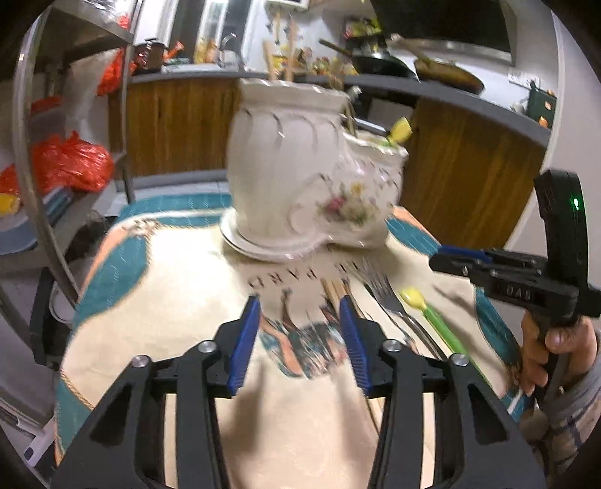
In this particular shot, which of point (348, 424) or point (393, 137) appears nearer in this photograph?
point (348, 424)

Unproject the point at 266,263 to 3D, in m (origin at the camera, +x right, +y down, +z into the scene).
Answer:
(-0.028, 0.015, 0.211)

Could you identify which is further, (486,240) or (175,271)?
(486,240)

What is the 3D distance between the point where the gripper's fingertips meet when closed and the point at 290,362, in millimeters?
42

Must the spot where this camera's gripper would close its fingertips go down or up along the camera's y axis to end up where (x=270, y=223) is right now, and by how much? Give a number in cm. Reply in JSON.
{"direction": "up", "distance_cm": 5.3}

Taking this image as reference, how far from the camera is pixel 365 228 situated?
0.221m

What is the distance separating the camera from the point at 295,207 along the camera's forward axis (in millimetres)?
167

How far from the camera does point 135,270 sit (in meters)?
0.168

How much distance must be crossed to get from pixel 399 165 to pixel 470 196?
0.413m

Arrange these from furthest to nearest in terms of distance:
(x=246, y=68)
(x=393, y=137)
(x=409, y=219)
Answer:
(x=246, y=68) > (x=409, y=219) > (x=393, y=137)

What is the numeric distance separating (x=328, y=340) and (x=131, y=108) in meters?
1.607

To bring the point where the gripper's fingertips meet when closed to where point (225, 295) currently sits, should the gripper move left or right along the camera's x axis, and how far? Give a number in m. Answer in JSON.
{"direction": "left", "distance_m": 0.057}

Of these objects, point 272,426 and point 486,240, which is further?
point 486,240

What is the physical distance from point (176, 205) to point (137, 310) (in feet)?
0.457

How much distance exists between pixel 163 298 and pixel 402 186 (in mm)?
690

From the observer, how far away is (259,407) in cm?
10.9

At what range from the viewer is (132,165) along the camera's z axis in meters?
1.193

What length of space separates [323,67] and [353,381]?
1.977 metres

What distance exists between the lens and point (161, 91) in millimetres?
984

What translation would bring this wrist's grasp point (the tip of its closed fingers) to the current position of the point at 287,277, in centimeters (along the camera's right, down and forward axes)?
(-0.8, -0.8, 7.1)

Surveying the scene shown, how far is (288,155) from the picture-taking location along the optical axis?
0.142 metres

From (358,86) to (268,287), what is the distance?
34.43 inches

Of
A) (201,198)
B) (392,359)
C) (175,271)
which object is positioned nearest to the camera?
(392,359)

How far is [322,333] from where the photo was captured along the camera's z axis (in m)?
0.160

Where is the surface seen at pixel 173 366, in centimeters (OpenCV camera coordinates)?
(-4.6, 4.5, 6.9)

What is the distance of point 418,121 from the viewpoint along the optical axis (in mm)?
535

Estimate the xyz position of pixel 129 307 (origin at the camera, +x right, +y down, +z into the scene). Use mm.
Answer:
(-129, 46, 138)
